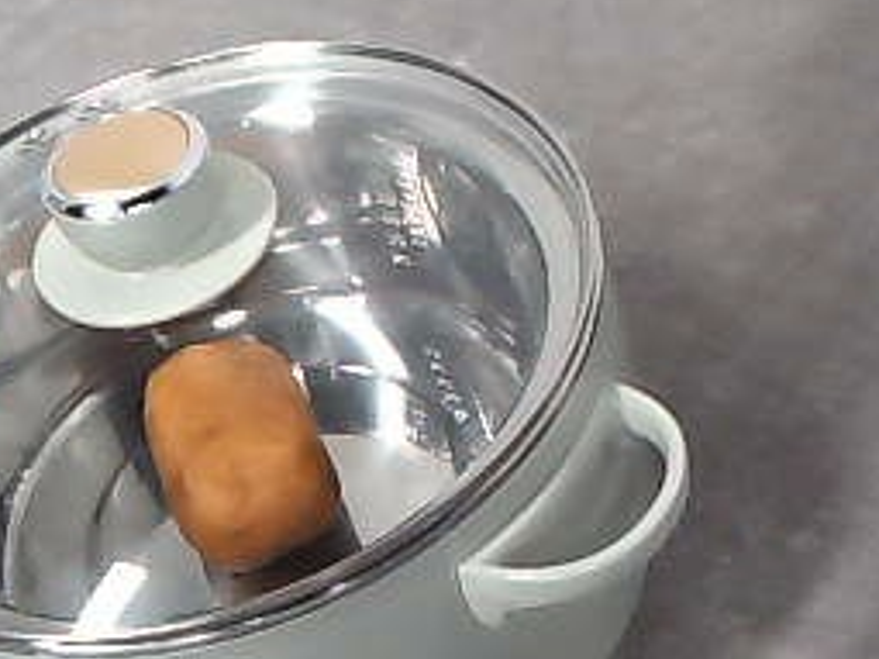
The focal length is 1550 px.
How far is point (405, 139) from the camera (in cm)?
49.4
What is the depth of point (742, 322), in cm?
58.2
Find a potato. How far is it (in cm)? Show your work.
Location: (246, 460)
Edge pixels: (160, 481), (316, 424)
Size in pixels = √((316 - 160)² + (481 - 424)²) = 166 px
Physical size ≈ 5.1 cm
Depth = focal length × physical size / size in pixels = 1550 × 5.1 / 166 = 47.6 cm
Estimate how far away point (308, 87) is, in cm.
50.2
